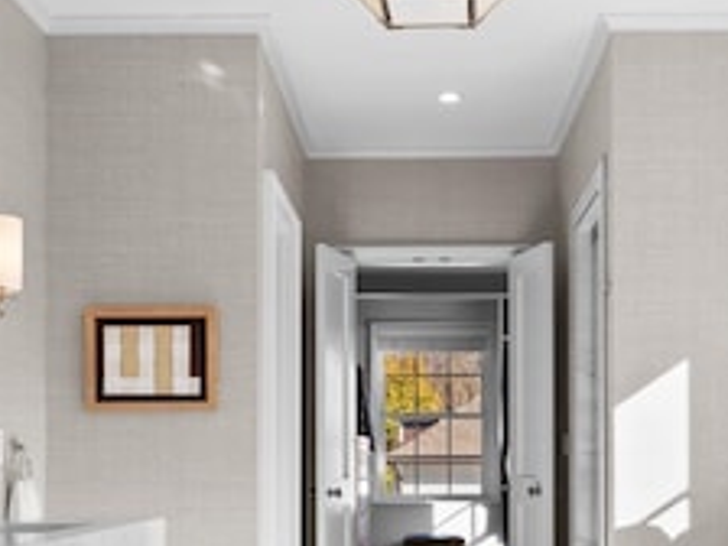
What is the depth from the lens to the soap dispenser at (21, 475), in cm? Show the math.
Edges: (18, 437), (23, 524)
True span parallel to the image plane ≈ 28.8 cm
Apparent span = √((23 - 18)² + (524 - 437)²) = 87 px
Focal length ≈ 1100 px
Distance from the camera = focal length × true span / apparent span = 1100 × 28.8 / 87 = 364.1 cm
